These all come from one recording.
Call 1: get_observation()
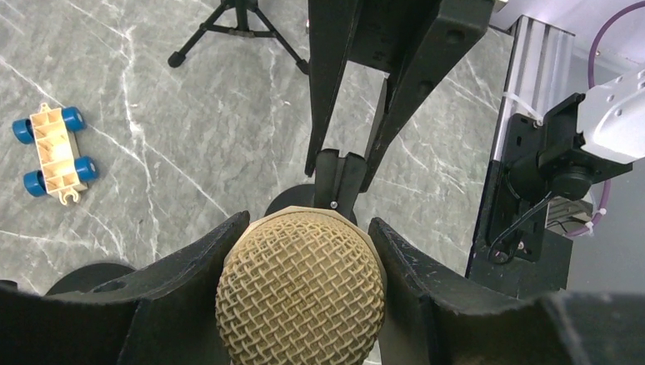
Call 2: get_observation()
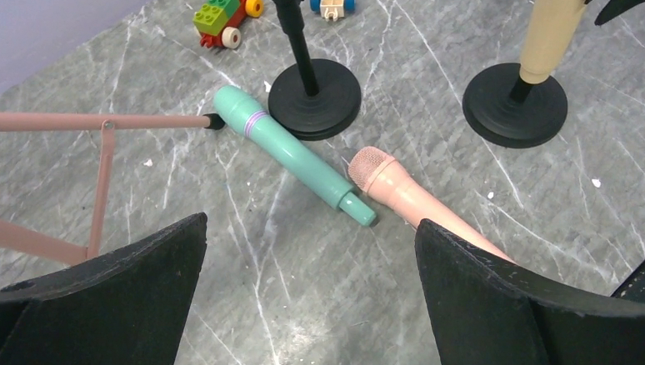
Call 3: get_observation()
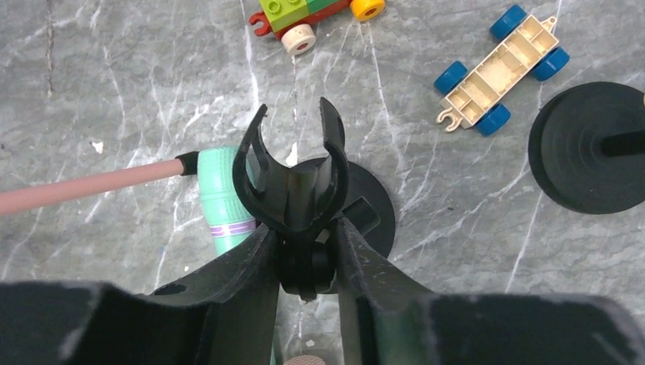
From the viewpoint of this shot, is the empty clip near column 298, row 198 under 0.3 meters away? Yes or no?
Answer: yes
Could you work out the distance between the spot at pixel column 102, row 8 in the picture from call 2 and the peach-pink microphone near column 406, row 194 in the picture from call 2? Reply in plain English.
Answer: Best guess: 0.542 meters.
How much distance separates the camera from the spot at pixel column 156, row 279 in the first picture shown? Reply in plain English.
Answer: The depth is 0.082 meters.
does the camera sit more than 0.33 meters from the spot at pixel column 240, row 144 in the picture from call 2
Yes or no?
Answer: yes
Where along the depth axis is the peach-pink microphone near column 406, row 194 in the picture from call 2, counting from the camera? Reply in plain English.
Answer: About 0.345 meters.
